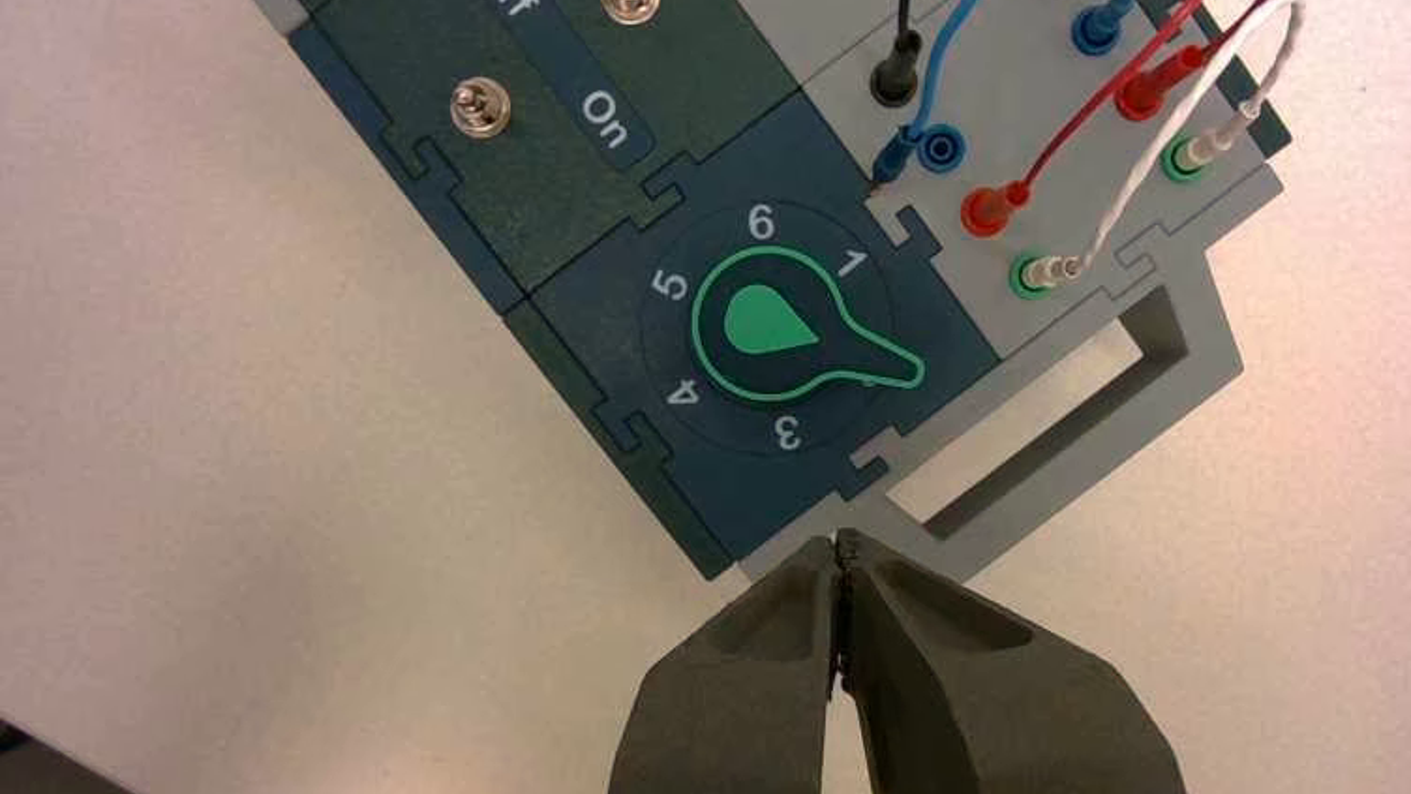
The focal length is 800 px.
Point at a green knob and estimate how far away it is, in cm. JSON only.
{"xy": [775, 331], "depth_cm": 21.3}
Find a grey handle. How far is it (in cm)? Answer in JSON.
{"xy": [1091, 417], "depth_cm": 24.9}
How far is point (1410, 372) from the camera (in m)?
0.314
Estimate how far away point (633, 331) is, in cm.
23.2
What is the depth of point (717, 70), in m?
0.228
